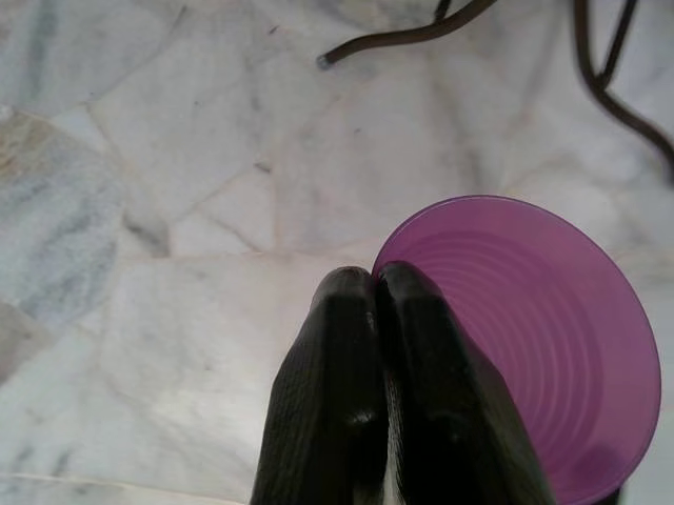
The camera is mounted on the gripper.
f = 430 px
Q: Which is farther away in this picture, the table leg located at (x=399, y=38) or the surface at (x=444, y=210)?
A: the table leg located at (x=399, y=38)
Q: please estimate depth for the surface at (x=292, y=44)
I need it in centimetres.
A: 84 cm
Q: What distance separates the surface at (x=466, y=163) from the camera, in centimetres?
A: 79 cm
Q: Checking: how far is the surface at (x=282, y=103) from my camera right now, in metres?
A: 0.82 m
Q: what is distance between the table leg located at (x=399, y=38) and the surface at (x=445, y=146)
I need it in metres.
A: 0.20 m
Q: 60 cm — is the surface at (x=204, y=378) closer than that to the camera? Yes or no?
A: no
